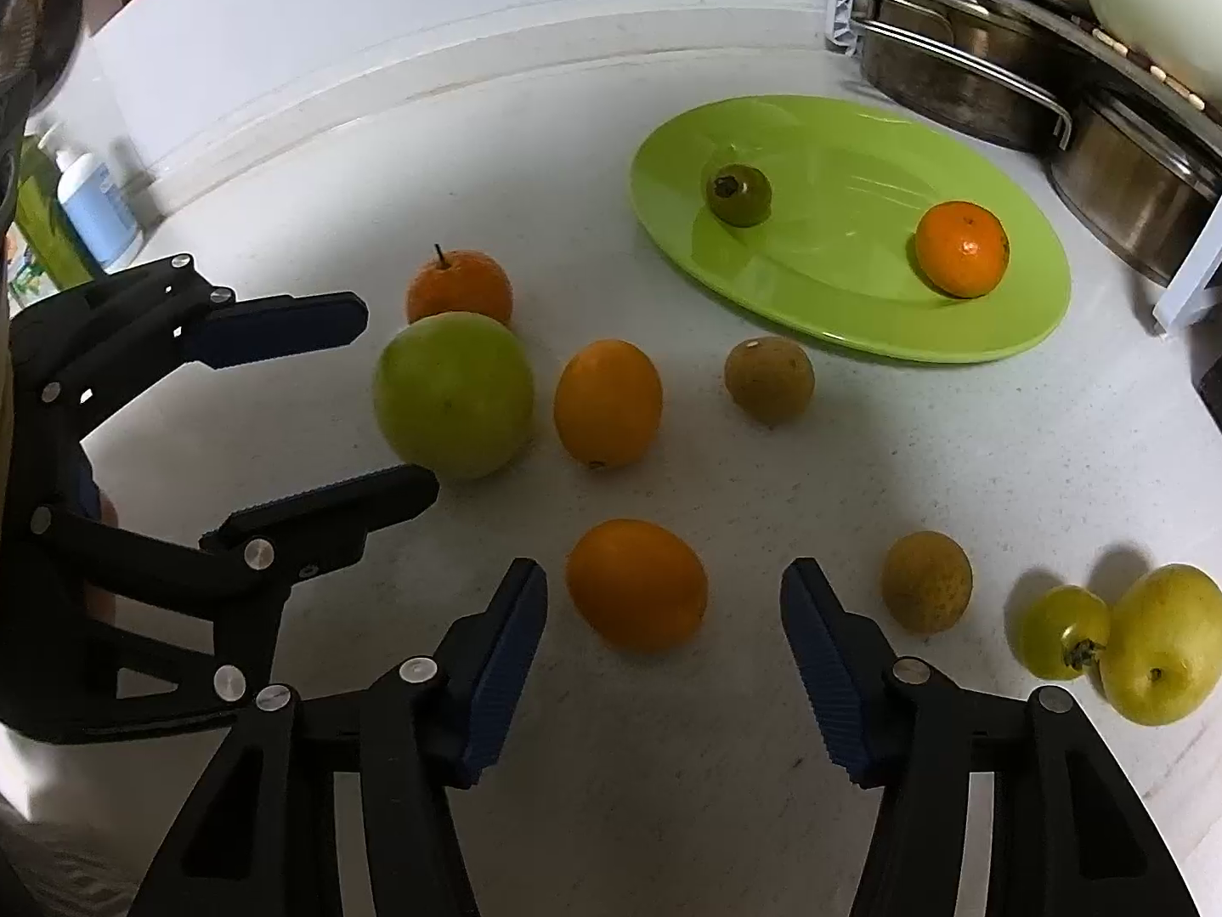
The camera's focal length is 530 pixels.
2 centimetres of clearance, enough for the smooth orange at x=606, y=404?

no

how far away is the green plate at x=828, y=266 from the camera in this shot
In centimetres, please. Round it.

Looks like 20 centimetres.

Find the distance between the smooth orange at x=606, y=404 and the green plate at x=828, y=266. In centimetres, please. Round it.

I get 12 centimetres.

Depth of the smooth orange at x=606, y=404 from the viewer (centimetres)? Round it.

Roughly 14 centimetres.

